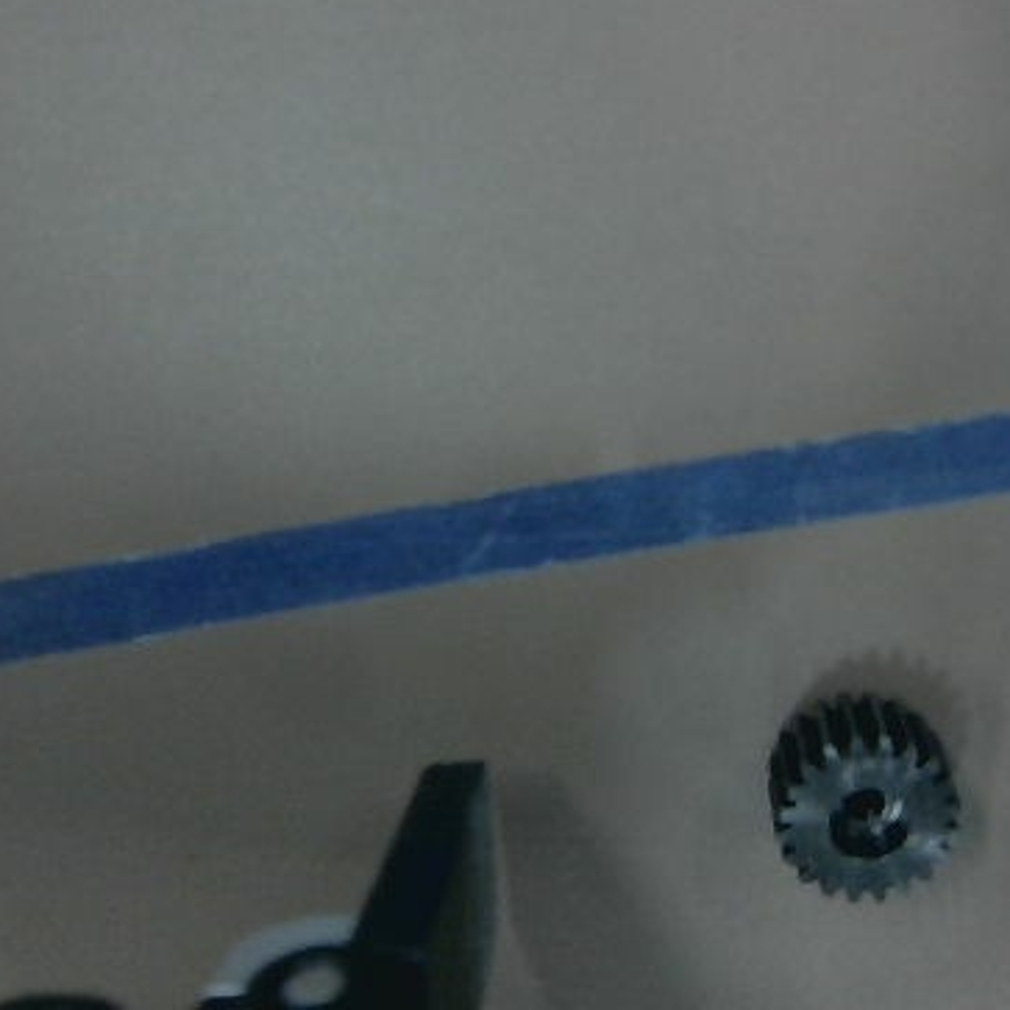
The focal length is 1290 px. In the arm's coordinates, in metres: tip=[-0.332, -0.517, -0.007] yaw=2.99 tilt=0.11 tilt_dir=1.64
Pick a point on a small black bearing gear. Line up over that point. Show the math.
Small black bearing gear: pixel (866, 802)
Where the gripper would land: (791, 808)
Error right in the picture ~ 0.009 m
Error up in the picture ~ 0.001 m
Picture right, in the arm's axes = (cos(yaw), sin(yaw)) = (cos(2.99), sin(2.99)) = (-0.989, 0.151)
Picture up, in the arm's axes = (-sin(yaw), cos(yaw)) = (-0.151, -0.989)
Move = error right * picture right + error up * picture up = 0.009 * (-0.989, 0.151) + 0.001 * (-0.151, -0.989) = (-0.009, 0.000) m
New position = tip + move = (-0.332, -0.517) + (-0.009, 0.000) = (-0.341, -0.517) m
Distance to move = sqrt((-0.009)**2 + 0.000**2) = 0.009 m
Lined up already (within 0.02 m)? 0.009 < 0.02, so yes
